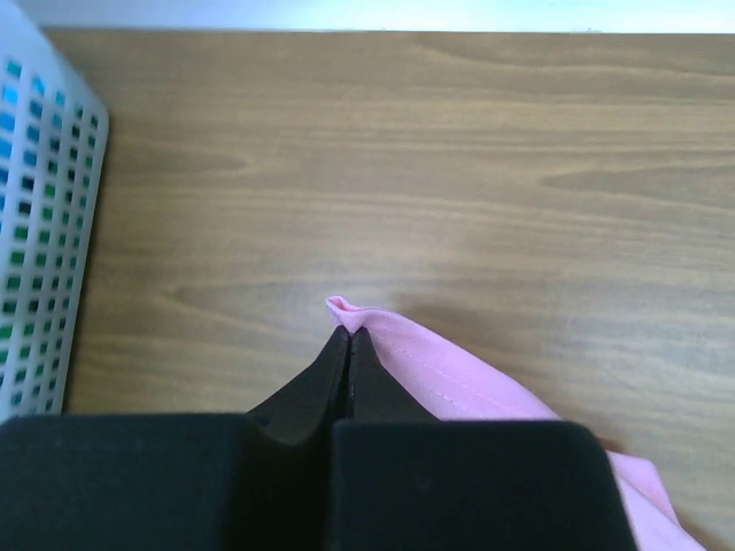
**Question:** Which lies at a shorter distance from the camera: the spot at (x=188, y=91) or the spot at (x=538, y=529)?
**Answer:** the spot at (x=538, y=529)

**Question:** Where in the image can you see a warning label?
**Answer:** can't see any warning label

